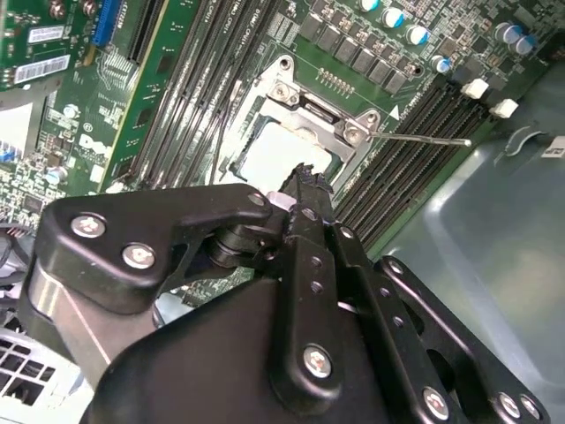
I'd like to know which is nearer the camera: point 281,329 or point 441,226.

Point 281,329, by the look of it.

How far does point 41,77 lie from the point of view of this shot, in millimetres?

Approximately 145 mm.

Need the farther of point 334,324 and point 229,51 from the camera.

Point 229,51, it's more distant.

camera to point 515,341 distance pls
[millimetres]

That's 136 mm.

So how far away from us is point 37,182 in this picture, in millimetres?

I'd say 224 mm.

